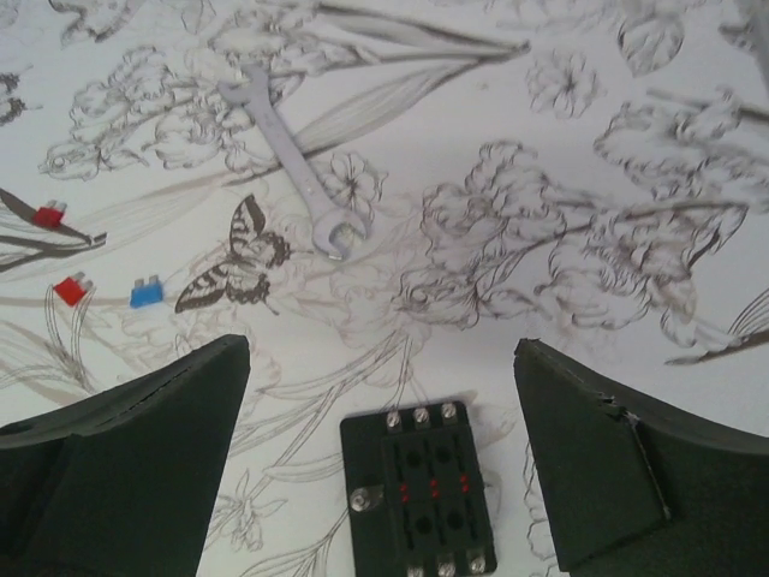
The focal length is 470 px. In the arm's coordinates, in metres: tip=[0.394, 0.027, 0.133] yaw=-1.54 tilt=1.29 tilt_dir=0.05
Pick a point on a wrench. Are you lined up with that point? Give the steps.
Wrench: at (327, 215)
Spot straight below the gripper: (392, 411)
Gap right in the picture ≈ -0.041 m
Gap up in the picture ≈ 0.123 m
Picture right, in the arm's axes = (cos(yaw), sin(yaw)) = (cos(-1.54), sin(-1.54)) = (0.031, -1.000)
Picture up, in the arm's axes = (-sin(yaw), cos(yaw)) = (1.000, 0.031)
Move = gap right × picture right + gap up × picture up = -0.041 × (0.031, -1.000) + 0.123 × (1.000, 0.031) = (0.122, 0.045) m
New position = tip + move = (0.394, 0.027) + (0.122, 0.045) = (0.516, 0.072) m
Length of the move = √(0.122² + 0.045²) = 0.130 m
Lined up (within 0.02 m)? 0.130 ≥ 0.02, so no
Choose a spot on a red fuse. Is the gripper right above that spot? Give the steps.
Red fuse: at (73, 287)
Spot straight below the gripper: (392, 411)
Gap right in the picture ≈ -0.209 m
Gap up in the picture ≈ 0.080 m
Picture right, in the arm's axes = (cos(yaw), sin(yaw)) = (cos(-1.54), sin(-1.54)) = (0.031, -1.000)
Picture up, in the arm's axes = (-sin(yaw), cos(yaw)) = (1.000, 0.031)
Move = gap right × picture right + gap up × picture up = -0.209 × (0.031, -1.000) + 0.080 × (1.000, 0.031) = (0.074, 0.211) m
New position = tip + move = (0.394, 0.027) + (0.074, 0.211) = (0.468, 0.238) m
Length of the move = √(0.074² + 0.211²) = 0.224 m
Lined up (within 0.02 m)? 0.224 ≥ 0.02, so no
